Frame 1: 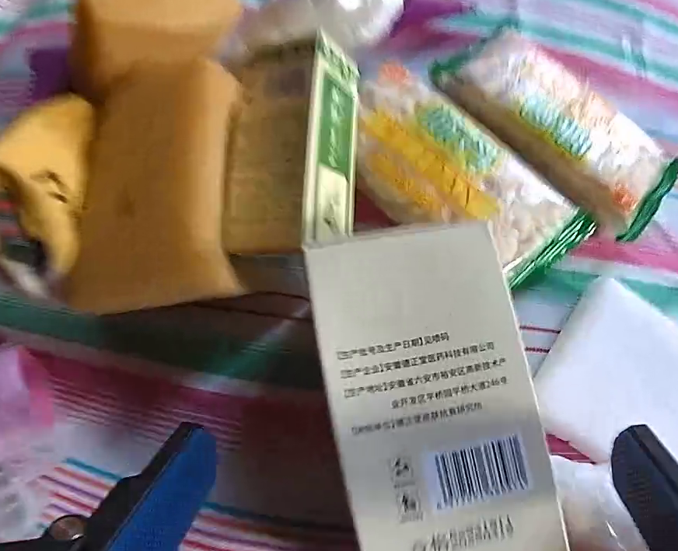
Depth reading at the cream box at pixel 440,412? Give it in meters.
about 0.105m
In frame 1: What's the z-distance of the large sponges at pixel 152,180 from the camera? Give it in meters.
about 0.128m
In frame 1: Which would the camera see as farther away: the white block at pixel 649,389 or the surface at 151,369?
the surface at 151,369
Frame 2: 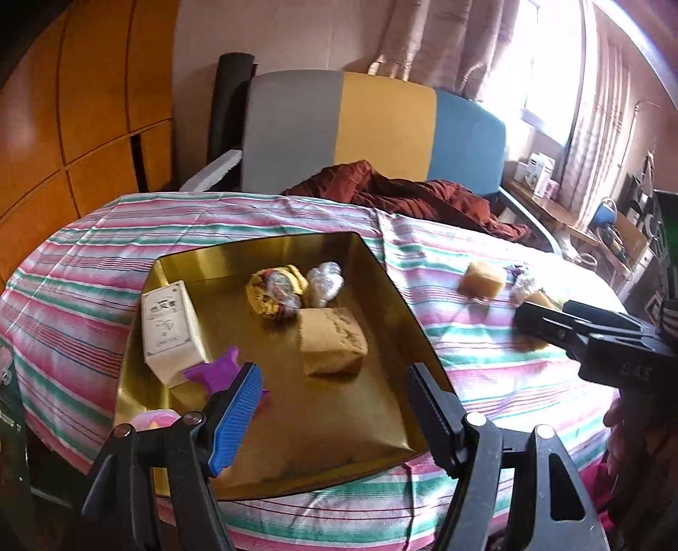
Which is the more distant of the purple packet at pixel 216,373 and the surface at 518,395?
the surface at 518,395
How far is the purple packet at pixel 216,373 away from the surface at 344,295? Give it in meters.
about 0.184m
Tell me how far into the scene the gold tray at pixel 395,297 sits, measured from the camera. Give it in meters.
about 0.268m
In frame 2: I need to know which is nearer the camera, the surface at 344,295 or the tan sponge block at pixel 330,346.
the tan sponge block at pixel 330,346
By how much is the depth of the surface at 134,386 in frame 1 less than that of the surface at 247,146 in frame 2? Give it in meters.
0.719m
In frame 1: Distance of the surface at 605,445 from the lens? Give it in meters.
about 0.129m
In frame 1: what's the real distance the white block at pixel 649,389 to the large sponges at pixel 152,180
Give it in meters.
about 0.170m
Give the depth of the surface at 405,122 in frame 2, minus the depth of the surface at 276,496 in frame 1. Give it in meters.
0.670m
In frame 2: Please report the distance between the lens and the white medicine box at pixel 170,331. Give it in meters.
about 0.200m
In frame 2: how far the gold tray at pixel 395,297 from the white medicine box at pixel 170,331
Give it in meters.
about 0.223m
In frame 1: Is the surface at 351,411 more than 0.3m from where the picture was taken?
no
